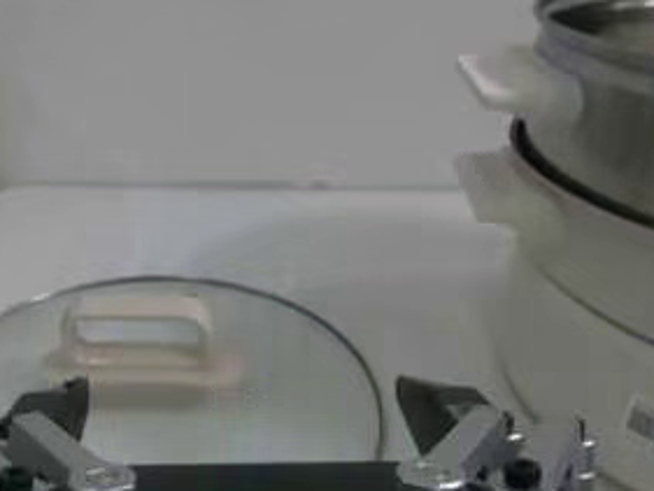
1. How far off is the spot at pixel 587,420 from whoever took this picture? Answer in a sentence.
The estimated depth of the spot at pixel 587,420 from the camera is 41.2 cm.
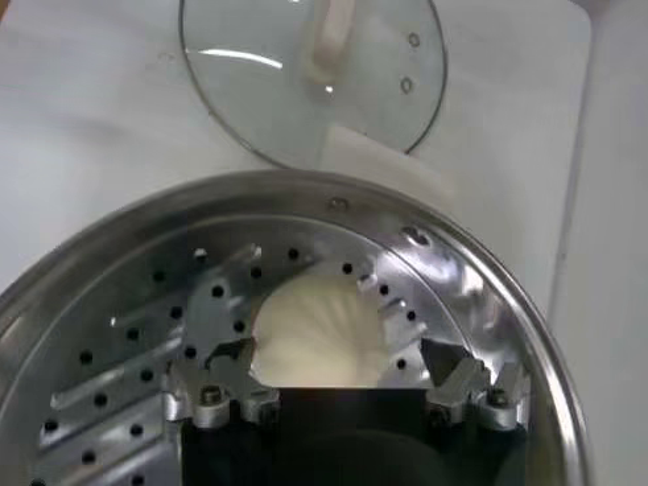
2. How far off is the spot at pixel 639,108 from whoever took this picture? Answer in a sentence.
The estimated depth of the spot at pixel 639,108 from the camera is 46.0 cm.
